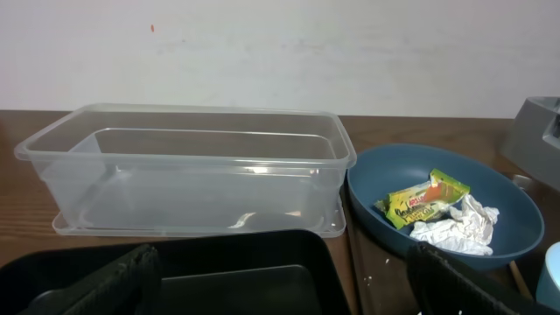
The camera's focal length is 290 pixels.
**Question:** For a narrow frame that holds only half the photo, right or left, which half should go in so the part of the light blue bowl near (545, 284) is excluded?
**Answer:** left

**Question:** Where would the light blue bowl near (545, 284) land, top or bottom, once the image is given a quarter-turn counterclockwise?
**Answer:** top

